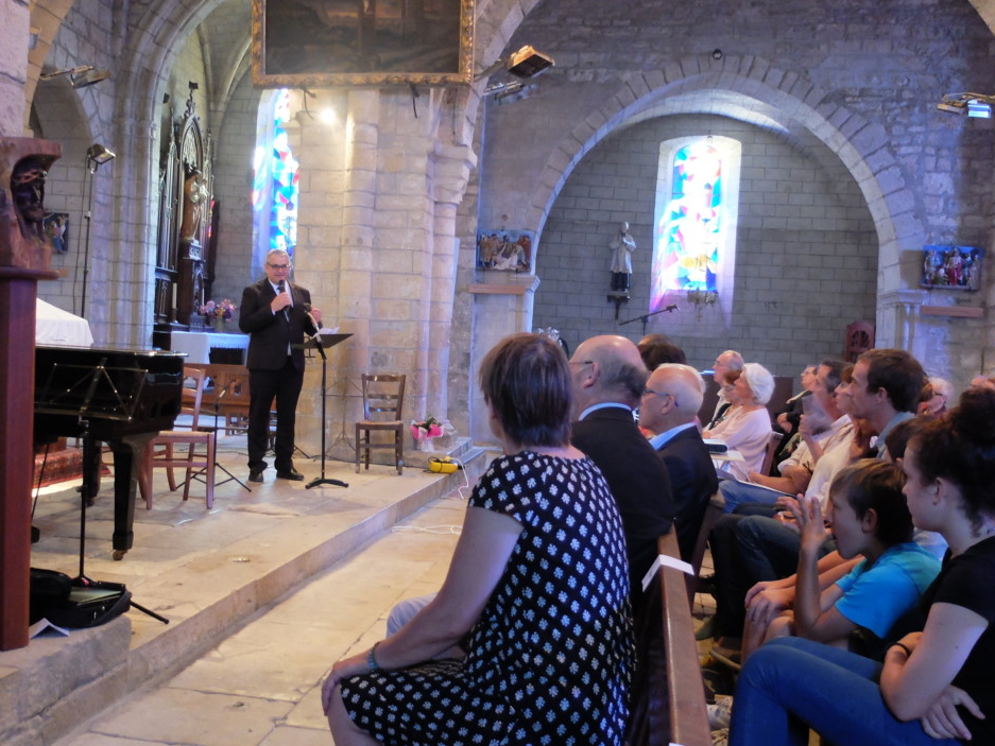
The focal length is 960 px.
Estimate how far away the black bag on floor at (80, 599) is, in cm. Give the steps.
Opposite edges: (30, 592), (130, 607)
Physical size ≈ 28.5 cm
Size in pixels = √((130 − 30)² + (607 − 592)²) = 101 px
Distance from the camera = focal length × physical size ÷ size in pixels = 960 × 28.5 ÷ 101 = 270.9 cm
